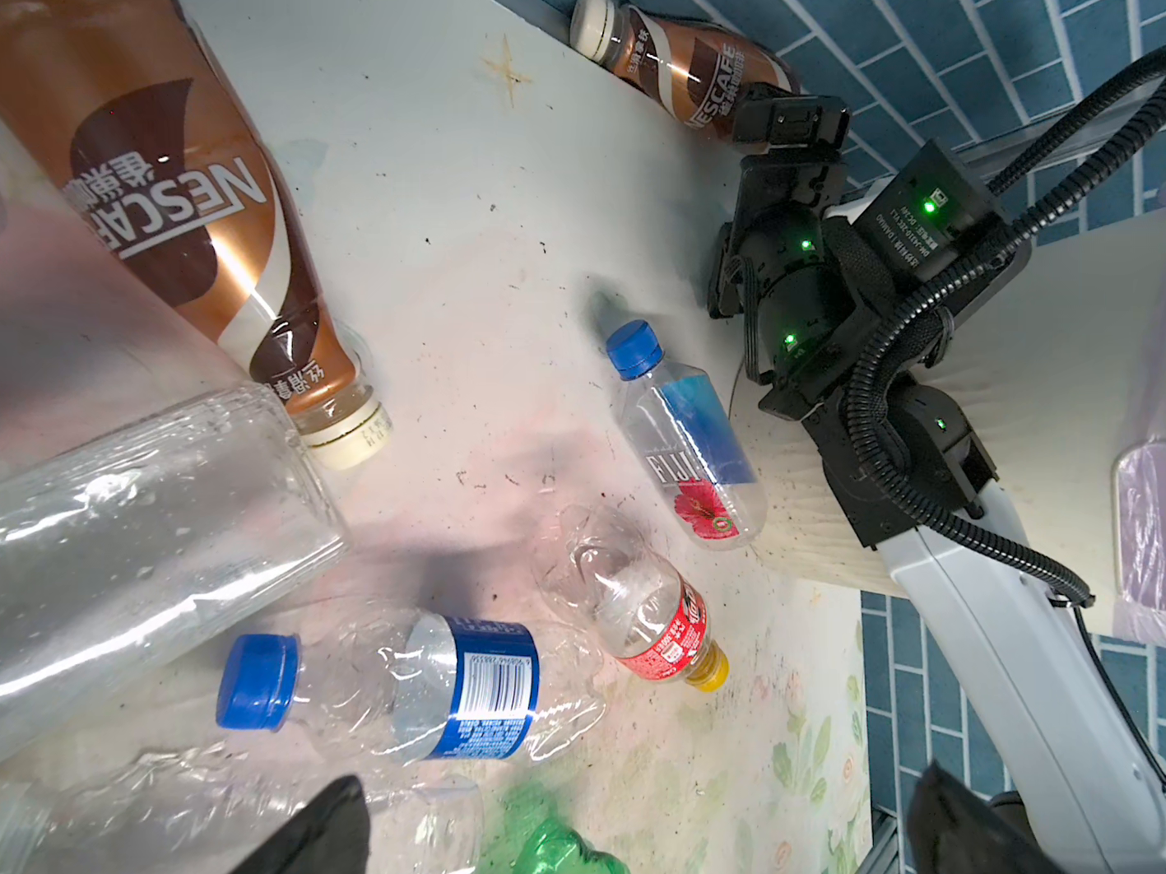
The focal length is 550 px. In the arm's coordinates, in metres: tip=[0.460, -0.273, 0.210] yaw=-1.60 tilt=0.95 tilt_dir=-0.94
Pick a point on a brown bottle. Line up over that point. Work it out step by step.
Brown bottle: at (78, 48)
Where the gripper would land: (296, 644)
Gap right in the image ≈ -0.065 m
Gap up in the image ≈ 0.161 m
Image right, in the arm's axes = (cos(yaw), sin(yaw)) = (cos(-1.60), sin(-1.60)) = (-0.029, -1.000)
Image up, in the arm's axes = (-sin(yaw), cos(yaw)) = (1.000, -0.029)
Move = gap right × image right + gap up × image up = -0.065 × (-0.029, -1.000) + 0.161 × (1.000, -0.029) = (0.163, 0.060) m
Target = tip + move = (0.460, -0.273) + (0.163, 0.060) = (0.623, -0.213) m
Length of the move = √(0.163² + 0.060²) = 0.174 m
Lined up to begin with (within 0.02 m)? 0.174 ≥ 0.02, so no
